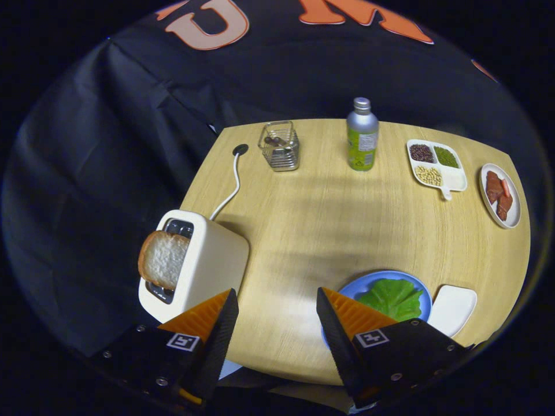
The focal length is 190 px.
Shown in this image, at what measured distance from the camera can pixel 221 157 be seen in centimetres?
63.5

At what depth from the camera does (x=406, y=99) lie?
1.291ft

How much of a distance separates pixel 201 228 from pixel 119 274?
0.667 metres

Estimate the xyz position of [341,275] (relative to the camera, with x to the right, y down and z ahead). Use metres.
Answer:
(0.127, 0.150, 0.334)

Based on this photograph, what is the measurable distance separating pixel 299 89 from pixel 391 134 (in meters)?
0.369

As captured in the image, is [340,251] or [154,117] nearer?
[340,251]

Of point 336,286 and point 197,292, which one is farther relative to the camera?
point 336,286

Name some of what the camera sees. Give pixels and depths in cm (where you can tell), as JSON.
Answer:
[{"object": "metal bottle", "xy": [362, 136], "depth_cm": 31.1}, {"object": "white cord", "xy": [237, 182]}, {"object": "blue plate", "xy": [424, 297], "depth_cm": 22.8}, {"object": "white toaster", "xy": [213, 263], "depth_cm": 29.4}, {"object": "leafy greens", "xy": [392, 297], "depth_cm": 25.7}, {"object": "small wire basket", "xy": [280, 145]}]

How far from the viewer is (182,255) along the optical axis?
0.265 m

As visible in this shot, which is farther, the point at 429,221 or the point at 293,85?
the point at 293,85

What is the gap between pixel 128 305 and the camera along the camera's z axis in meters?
0.516

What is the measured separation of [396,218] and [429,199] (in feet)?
0.348

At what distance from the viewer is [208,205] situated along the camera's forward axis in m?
0.536

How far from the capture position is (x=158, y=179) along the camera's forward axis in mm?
811

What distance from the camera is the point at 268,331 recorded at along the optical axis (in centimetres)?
31.8

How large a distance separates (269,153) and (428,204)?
400mm

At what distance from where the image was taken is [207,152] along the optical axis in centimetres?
98.3

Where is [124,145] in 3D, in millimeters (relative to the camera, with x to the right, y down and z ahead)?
(-714, -345, 623)
